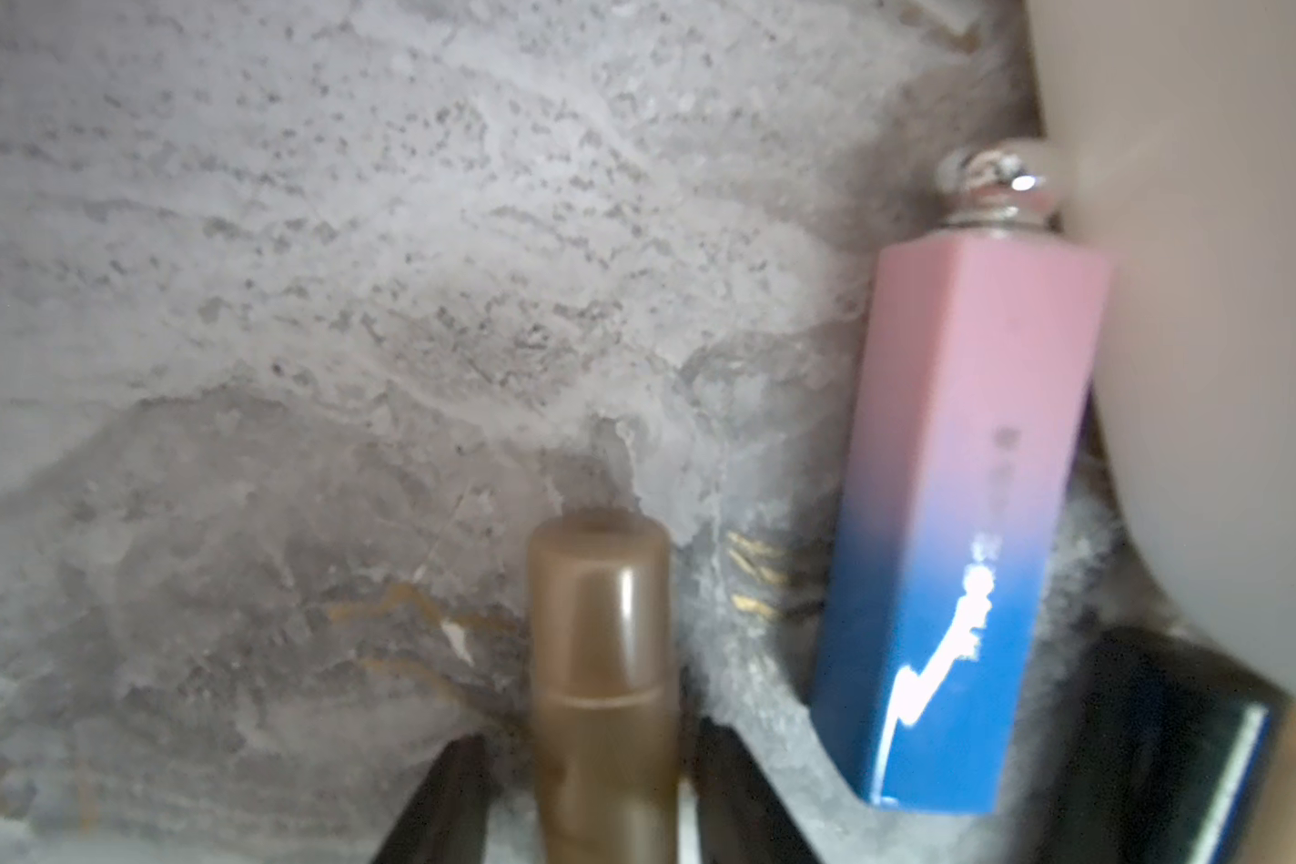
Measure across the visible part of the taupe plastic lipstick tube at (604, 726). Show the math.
True span ≈ 2.0 cm
Endpoints: (530, 728), (681, 724)
Span in pixels = sqrt((681 - 530)^2 + (728 - 724)^2) = 151 px
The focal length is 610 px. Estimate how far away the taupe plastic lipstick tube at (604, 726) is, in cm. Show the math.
Distance from the camera = focal length * true span / span in pixels = 610 * 2.0 / 151 = 8.1 cm
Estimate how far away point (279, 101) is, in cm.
7.9
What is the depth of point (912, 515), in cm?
7.3
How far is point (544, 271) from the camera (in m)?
0.084
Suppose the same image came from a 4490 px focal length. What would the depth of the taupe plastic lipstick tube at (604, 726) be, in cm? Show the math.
Distance from the camera = focal length * true span / span in pixels = 4490 * 2.0 / 151 = 59.5 cm
